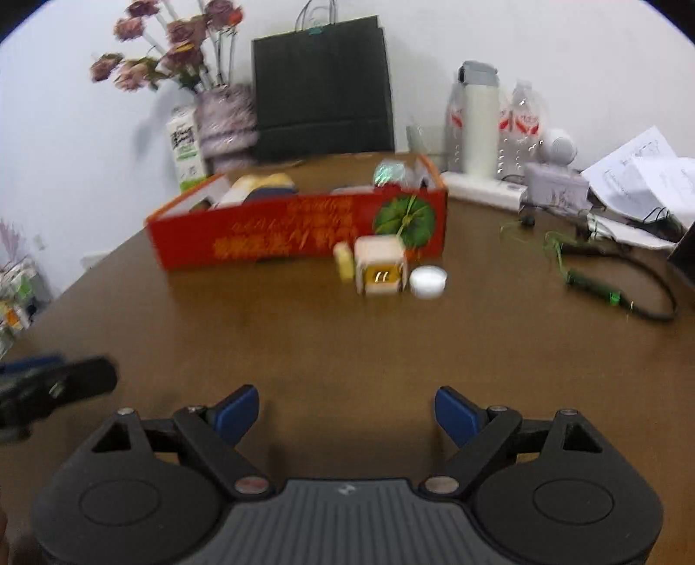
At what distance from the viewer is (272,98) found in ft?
1.643

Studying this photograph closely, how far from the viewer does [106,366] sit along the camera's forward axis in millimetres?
125

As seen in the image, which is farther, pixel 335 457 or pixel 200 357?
pixel 200 357

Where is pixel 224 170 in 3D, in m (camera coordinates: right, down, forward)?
(-0.263, -0.300, 0.601)

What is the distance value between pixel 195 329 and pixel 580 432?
0.879ft

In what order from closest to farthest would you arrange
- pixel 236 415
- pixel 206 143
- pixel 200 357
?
pixel 236 415 < pixel 200 357 < pixel 206 143

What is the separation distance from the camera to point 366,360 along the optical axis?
0.207 meters

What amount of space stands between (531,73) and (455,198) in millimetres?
374

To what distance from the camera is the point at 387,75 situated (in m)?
0.442

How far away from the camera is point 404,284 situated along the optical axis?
10.37 inches

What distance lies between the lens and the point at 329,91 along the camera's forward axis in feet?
1.571

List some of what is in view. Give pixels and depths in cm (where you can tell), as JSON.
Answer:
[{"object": "small yellow block", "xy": [344, 260], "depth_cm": 28.2}, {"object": "black cable", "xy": [593, 286]}, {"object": "shiny greenish ball", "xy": [389, 174], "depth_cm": 42.5}, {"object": "cream cube-shaped box", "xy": [381, 265], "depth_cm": 25.5}, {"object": "white flask", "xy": [478, 122], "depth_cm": 43.3}, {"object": "white round cap", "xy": [428, 281], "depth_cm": 25.7}]

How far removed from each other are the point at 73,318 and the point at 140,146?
26.45 inches

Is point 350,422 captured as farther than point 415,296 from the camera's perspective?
No

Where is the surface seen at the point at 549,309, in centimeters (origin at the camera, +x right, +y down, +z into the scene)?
(16.5, -0.2, 23.1)

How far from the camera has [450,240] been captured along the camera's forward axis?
1.134ft

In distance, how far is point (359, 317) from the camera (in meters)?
0.245

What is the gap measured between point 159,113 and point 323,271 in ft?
2.499
